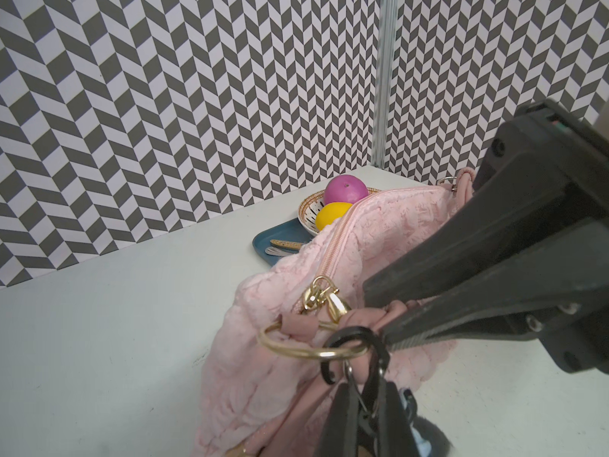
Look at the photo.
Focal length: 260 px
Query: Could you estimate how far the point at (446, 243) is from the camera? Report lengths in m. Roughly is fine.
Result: I'd say 0.09 metres.
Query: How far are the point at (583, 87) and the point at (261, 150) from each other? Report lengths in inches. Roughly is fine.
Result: approx 24 inches
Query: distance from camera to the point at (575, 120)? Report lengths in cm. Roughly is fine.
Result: About 8 centimetres.
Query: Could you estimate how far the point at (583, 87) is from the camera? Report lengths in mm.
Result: Close to 386 millimetres.
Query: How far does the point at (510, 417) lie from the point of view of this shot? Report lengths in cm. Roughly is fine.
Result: Estimated at 19 centimetres.
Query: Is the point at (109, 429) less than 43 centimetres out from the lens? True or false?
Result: True.
